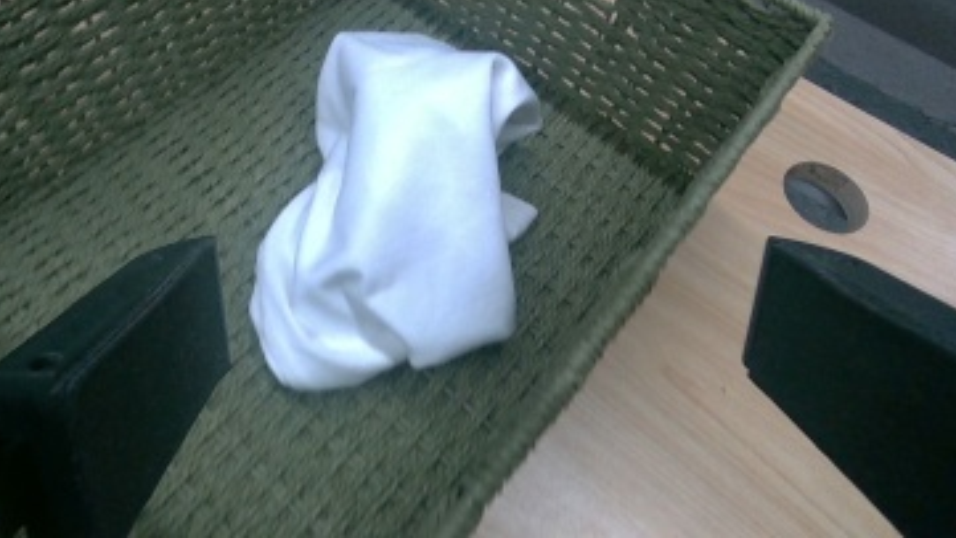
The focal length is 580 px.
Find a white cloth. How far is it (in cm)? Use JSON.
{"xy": [403, 221], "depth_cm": 22.9}
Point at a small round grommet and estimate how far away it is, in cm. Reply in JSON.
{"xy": [824, 197], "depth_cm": 33.8}
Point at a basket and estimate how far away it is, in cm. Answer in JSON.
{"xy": [33, 75], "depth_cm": 24.7}
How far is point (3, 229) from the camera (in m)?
0.277
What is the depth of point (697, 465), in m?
0.254
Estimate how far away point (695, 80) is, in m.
0.286
